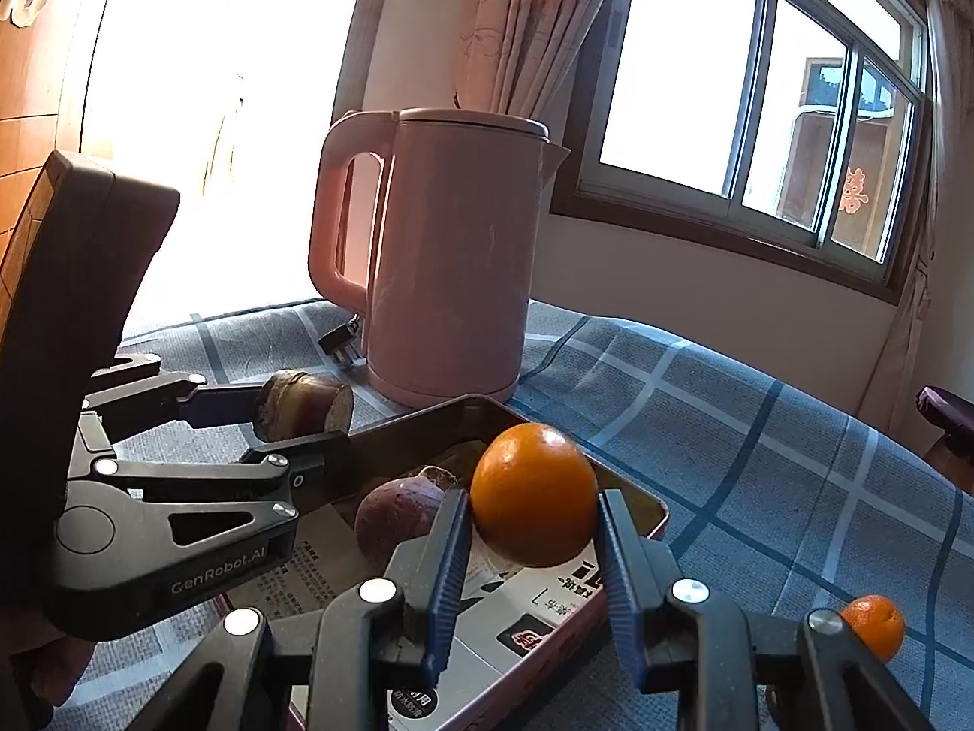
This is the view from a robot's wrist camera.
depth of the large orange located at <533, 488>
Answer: 109 mm
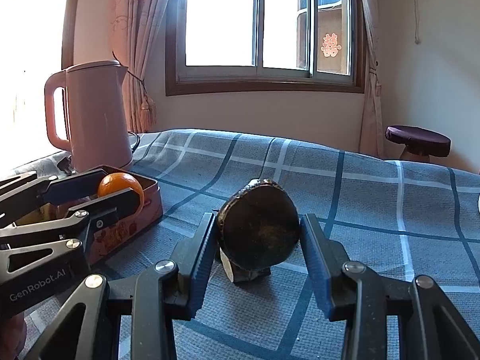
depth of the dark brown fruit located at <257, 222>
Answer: 109 mm
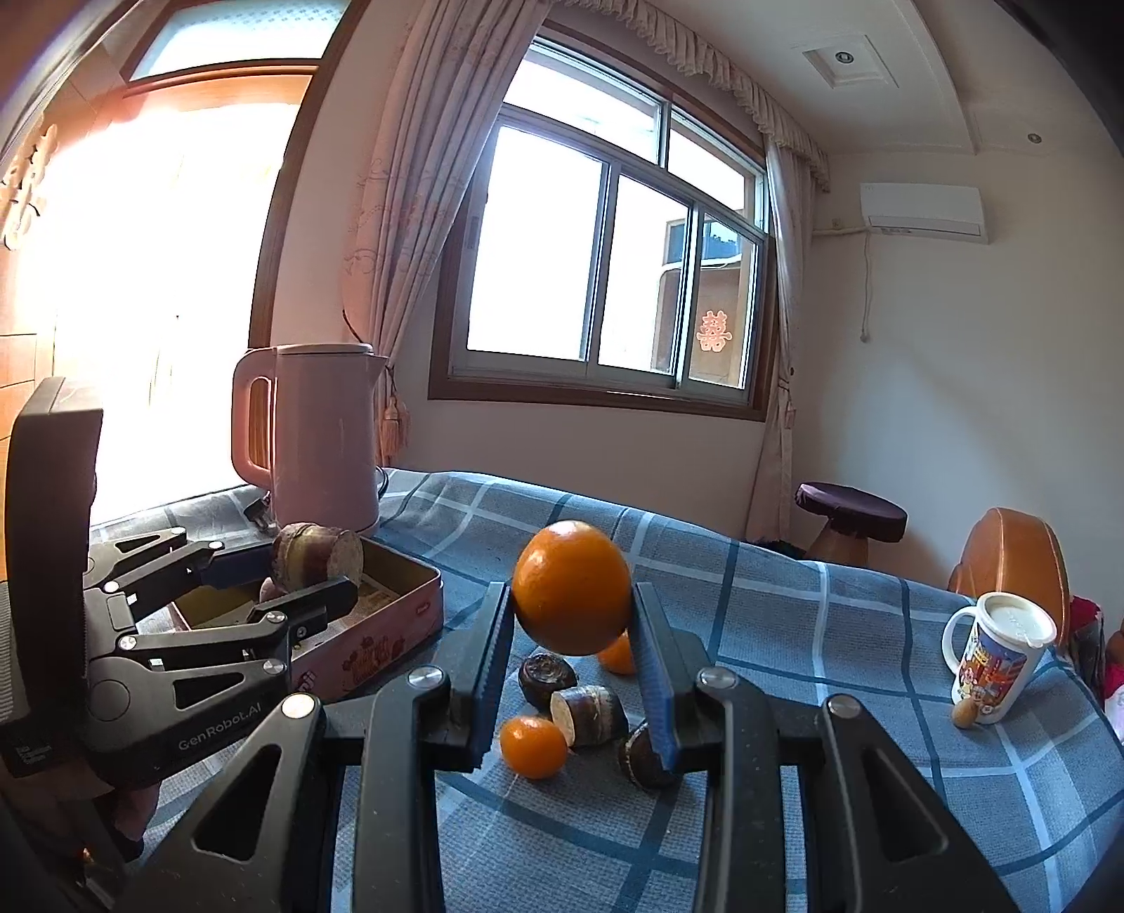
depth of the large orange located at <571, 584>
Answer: 109 mm
